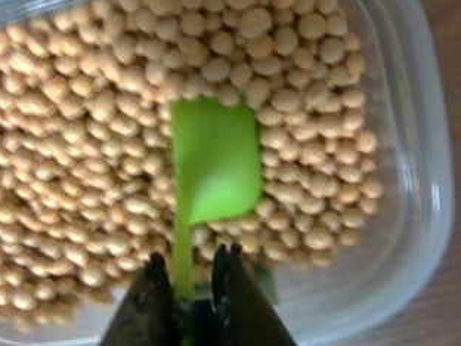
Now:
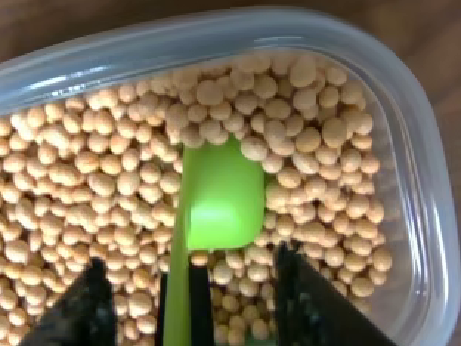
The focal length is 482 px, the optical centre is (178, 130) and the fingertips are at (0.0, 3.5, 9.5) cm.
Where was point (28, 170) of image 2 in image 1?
out of view
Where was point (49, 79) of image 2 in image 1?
out of view
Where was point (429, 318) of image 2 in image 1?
[417, 244]
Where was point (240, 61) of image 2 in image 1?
out of view
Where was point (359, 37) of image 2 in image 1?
out of view
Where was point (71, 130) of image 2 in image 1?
[37, 53]
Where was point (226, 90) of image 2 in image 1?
[207, 4]
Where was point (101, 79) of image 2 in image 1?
out of view
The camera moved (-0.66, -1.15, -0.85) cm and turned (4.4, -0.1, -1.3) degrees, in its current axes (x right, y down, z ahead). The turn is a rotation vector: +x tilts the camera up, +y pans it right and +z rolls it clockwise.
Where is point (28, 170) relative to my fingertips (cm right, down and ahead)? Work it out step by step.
Match in image 1: out of view, so can't triangulate
Depth ≈ 14.9 cm
Right of the camera = (x - centre x) · depth / focal length = (28 - 178) · 14.9 / 482 = -4.6 cm
Down from the camera = (y - centre y) · depth / focal length = (170 - 130) · 14.9 / 482 = 1.2 cm
Offset = (right, down, depth) - fingertips = (-4.6, 1.2, 14.9) - (0.0, 3.5, 9.5) = (-4.6, -2.3, 5.4) cm
Would closing now pinch that exact spot? no
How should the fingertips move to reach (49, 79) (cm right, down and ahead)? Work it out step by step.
Match in image 1: out of view, so can't triangulate
Depth ≈ 12.9 cm
Right of the camera = (x - centre x) · depth / focal length = (49 - 178) · 12.9 / 482 = -3.5 cm
Down from the camera = (y - centre y) · depth / focal length = (79 - 130) · 12.9 / 482 = -1.4 cm
Offset = (right, down, depth) - fingertips = (-3.5, -1.4, 12.9) - (0.0, 3.5, 9.5) = (-3.5, -4.9, 3.4) cm
Would closing now pinch that exact spot? no
